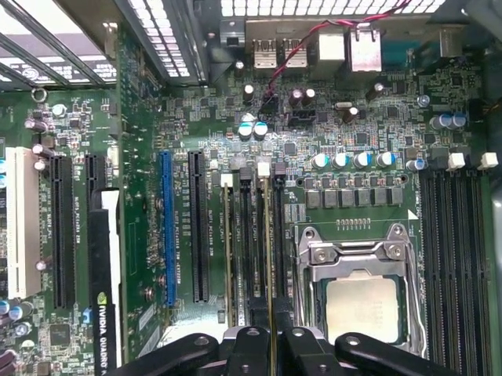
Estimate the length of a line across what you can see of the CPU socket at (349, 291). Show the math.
Actual span ≈ 7.5 cm
Opposite edges: (296, 293), (418, 289)
Apparent span = √((418 - 296)² + (293 - 289)²) = 122 px
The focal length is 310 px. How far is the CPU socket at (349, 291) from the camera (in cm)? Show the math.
Distance = focal length × actual span / apparent span = 310 × 7.5 / 122 = 19.1 cm
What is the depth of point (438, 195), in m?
0.193
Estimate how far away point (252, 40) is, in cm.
17.4
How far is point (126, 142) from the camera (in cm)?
12.5
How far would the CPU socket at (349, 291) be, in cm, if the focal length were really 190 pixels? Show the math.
Distance = focal length × actual span / apparent span = 190 × 7.5 / 122 = 11.7 cm
